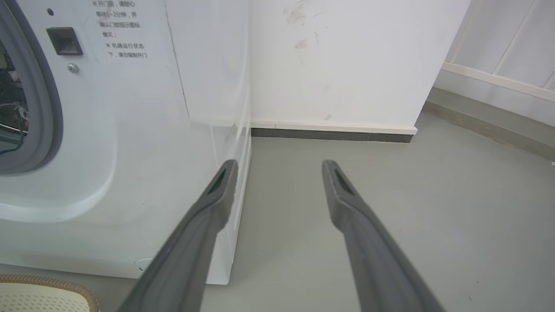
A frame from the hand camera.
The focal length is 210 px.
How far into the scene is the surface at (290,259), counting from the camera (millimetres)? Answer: 521 mm, roughly.
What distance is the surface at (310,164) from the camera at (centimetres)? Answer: I'd estimate 80.0 cm.
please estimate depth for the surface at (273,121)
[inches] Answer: 34.8 in, roughly.
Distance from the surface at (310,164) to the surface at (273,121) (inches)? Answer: They're about 9.4 in apart.
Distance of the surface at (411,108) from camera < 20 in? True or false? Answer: false
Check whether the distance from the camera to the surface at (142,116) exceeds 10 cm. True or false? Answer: true
